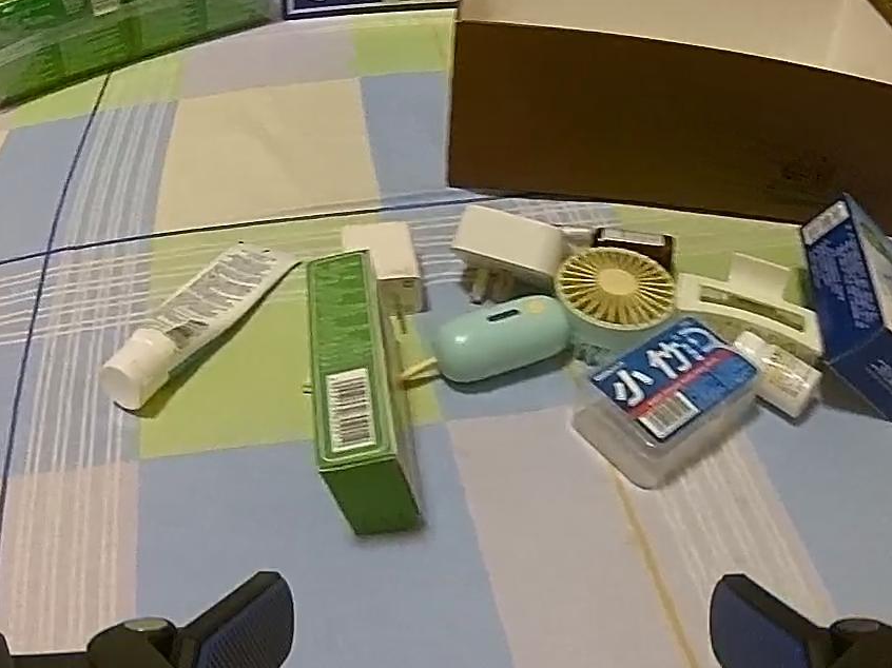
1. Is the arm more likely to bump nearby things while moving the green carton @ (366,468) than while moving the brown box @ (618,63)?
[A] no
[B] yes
[A] no
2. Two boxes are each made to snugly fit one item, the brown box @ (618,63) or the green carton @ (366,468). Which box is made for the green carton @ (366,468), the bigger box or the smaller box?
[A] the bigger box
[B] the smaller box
[B] the smaller box
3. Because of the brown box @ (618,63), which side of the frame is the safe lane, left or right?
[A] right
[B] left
[B] left
